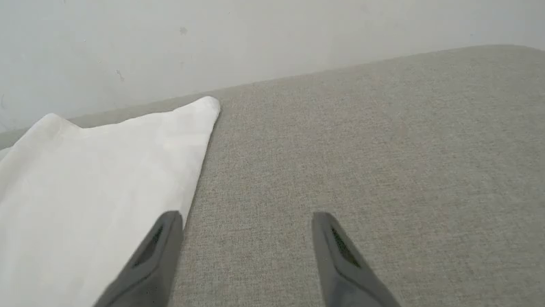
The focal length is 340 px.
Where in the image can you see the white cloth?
(17, 261)
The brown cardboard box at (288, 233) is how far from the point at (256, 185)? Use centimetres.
I can't tell, because I don't see any brown cardboard box.
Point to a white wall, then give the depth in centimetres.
(223, 1), 49.7 centimetres
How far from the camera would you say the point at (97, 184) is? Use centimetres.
The depth is 26.7 centimetres.
